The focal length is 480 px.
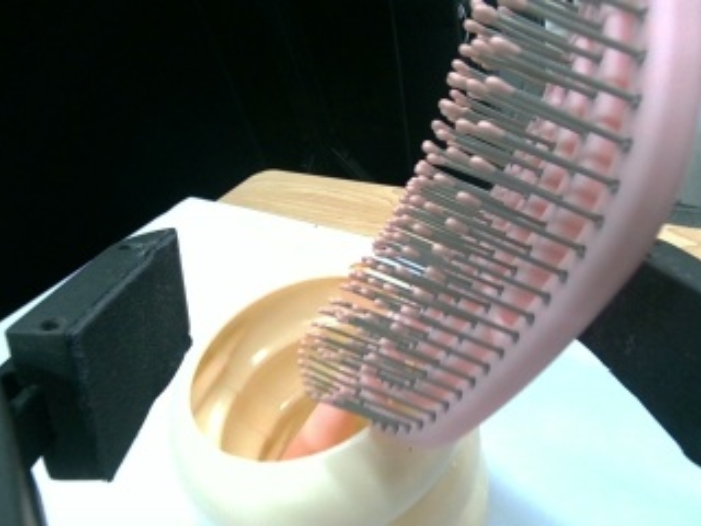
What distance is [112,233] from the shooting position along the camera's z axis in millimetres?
1123

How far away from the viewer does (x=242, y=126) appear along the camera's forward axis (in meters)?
1.311

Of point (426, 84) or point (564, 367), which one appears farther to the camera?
point (426, 84)

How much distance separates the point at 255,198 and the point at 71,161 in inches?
27.91

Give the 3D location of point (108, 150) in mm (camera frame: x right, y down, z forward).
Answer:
(-545, -254, 1065)

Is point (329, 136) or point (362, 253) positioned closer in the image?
point (362, 253)

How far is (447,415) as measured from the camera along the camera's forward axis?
0.261 ft

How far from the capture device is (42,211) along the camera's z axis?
1.003 meters

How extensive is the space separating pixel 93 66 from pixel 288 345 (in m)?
1.055

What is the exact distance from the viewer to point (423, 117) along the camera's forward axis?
52.36 inches

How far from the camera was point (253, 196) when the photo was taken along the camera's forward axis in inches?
21.05

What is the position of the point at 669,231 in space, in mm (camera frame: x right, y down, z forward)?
(219, -22, 324)

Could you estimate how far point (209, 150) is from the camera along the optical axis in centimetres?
124.8

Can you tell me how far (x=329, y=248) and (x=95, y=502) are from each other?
9.02 inches

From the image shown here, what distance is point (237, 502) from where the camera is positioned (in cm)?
13.0

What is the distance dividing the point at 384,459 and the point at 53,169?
1.109 meters

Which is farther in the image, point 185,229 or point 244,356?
point 185,229

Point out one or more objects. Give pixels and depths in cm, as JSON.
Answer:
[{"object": "cup", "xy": [259, 483], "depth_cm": 12.7}]
